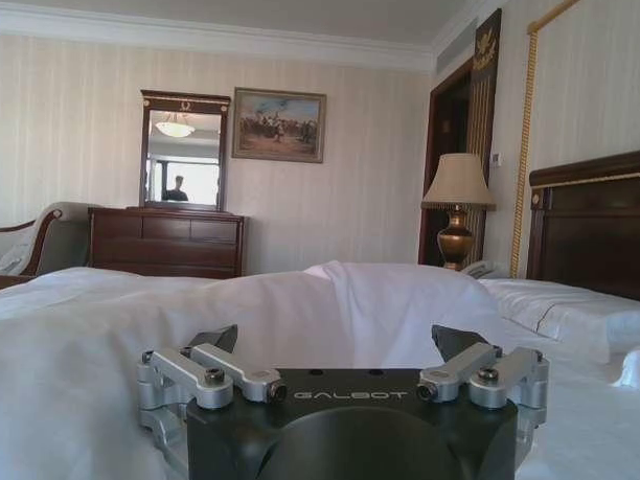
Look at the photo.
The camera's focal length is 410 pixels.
Work out how far the spot at (231, 8) is from the camera's viewpoint.
=> roughly 3.14 meters
Order the spot at (53, 99) and the spot at (478, 35) by distance to the camera: which is closest?
=> the spot at (478, 35)
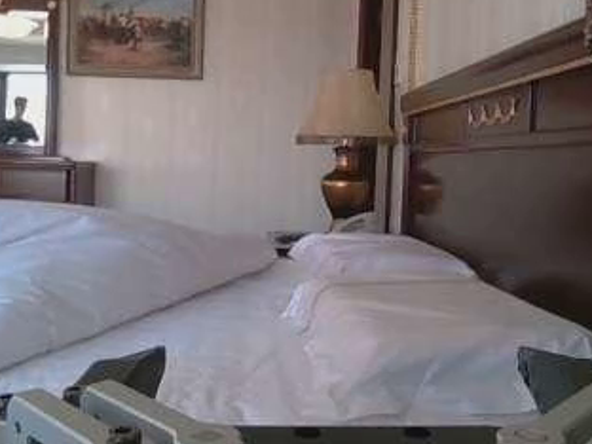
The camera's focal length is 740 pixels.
Work out how far the spot at (317, 74) is from the camera's viewpoint.
=> roughly 4.42 meters
Order the spot at (334, 40) and the spot at (456, 196) by distance to the camera: which is closest?
=> the spot at (456, 196)
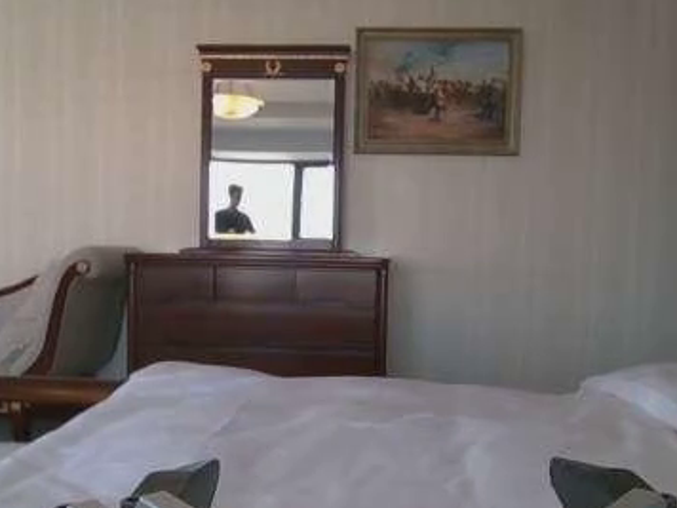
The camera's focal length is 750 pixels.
Work out how far the spot at (618, 261) is from the camera's viewpoint.
=> roughly 3.62 meters
